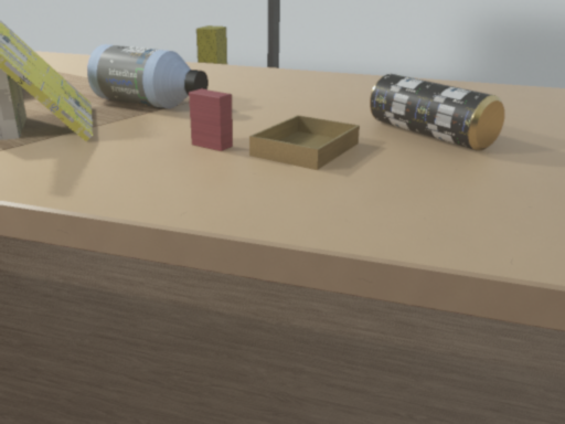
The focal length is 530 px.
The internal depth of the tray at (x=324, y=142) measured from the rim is 17 millimeters.
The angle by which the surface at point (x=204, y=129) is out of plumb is 0 degrees.
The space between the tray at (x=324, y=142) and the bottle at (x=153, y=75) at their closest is 129 millimeters.
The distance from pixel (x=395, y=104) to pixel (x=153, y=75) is 265 millimeters.
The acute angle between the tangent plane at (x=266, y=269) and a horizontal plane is 90 degrees.
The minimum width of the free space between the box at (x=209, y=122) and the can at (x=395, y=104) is 166 millimeters.
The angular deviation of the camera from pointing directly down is 65 degrees.
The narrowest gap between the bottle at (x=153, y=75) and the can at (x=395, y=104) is 186 millimeters.
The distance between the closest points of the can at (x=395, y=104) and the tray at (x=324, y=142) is 58 millimeters.
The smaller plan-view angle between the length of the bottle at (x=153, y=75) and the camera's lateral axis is 26 degrees.
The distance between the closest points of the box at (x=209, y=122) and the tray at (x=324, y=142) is 27 millimeters.
